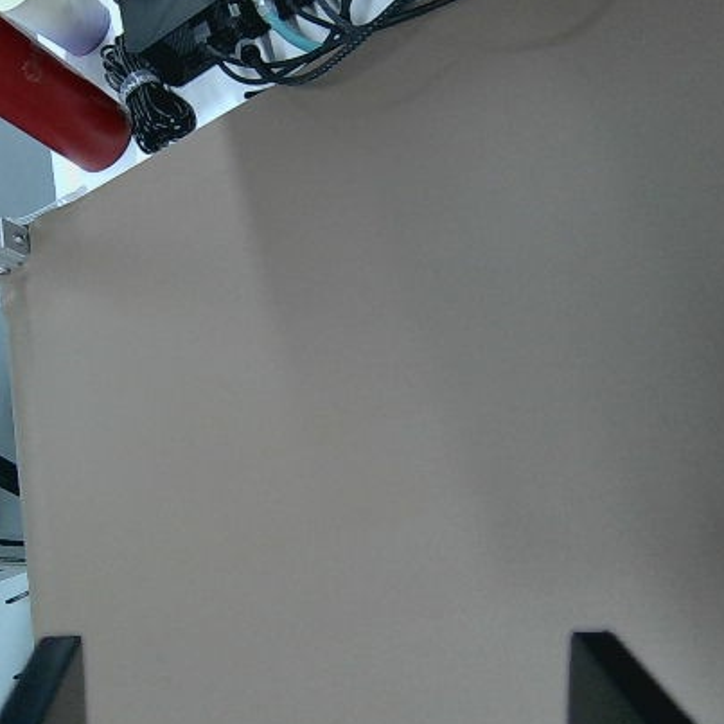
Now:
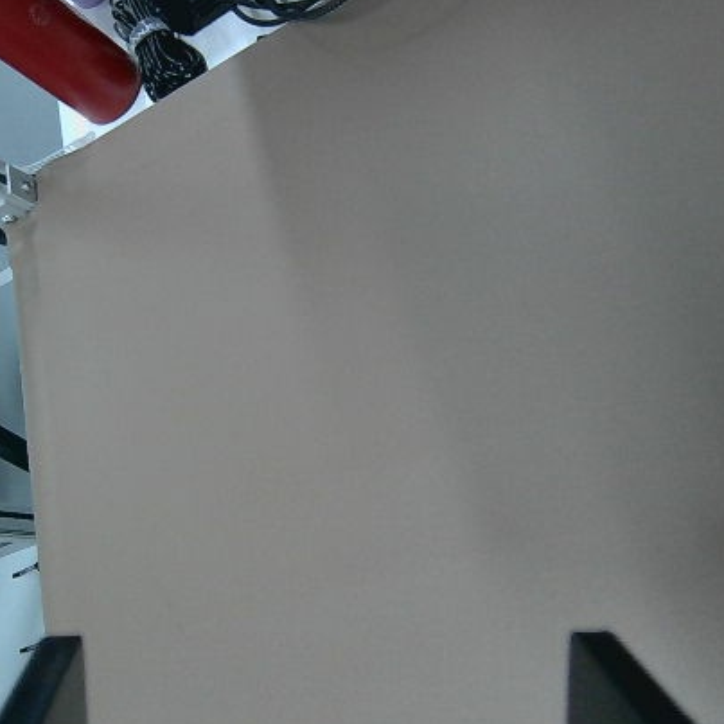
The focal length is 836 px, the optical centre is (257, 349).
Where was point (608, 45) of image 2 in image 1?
[579, 118]
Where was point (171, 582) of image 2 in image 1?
[160, 635]
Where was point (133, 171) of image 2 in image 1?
[124, 226]
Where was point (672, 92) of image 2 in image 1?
[641, 165]
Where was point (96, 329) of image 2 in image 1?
[87, 381]
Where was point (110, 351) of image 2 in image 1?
[101, 403]
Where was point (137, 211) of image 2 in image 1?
[127, 265]
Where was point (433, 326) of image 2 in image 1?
[413, 387]
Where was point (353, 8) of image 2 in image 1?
[337, 74]
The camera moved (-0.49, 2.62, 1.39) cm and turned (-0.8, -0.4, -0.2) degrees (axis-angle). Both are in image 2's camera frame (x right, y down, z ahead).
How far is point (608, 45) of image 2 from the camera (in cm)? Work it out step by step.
In image 1: (579, 118)
Lens distortion: small
With the camera's turn undone = (579, 118) rotated by (0.8, 0.4, 0.2) degrees = (588, 106)
Disparity in y = 106 - 45 = 61 px
Pixels from centre = 106 - 349 = -243 px
Depth = (focal length · move down - pixels from centre · move ahead) / disparity = (836 · 2.62 - (-243) · 1.39) / 61 = (2190.32 - (-337.77)) / 61 = 2528.09 / 61 = 41.4 cm
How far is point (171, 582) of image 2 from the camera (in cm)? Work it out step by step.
In image 1: (160, 635)
Lens distortion: small
With the camera's turn undone = (160, 635) rotated by (0.8, 0.4, 0.2) degrees = (165, 621)
Disparity in y = 621 - 582 = 39 px
Pixels from centre = 621 - 349 = 272 px
Depth = (focal length · move down - pixels from centre · move ahead) / disparity = (836 · 2.62 - 272 · 1.39) / 39 = (2190.32 - 378.08) / 39 = 1812.24 / 39 = 46.5 cm
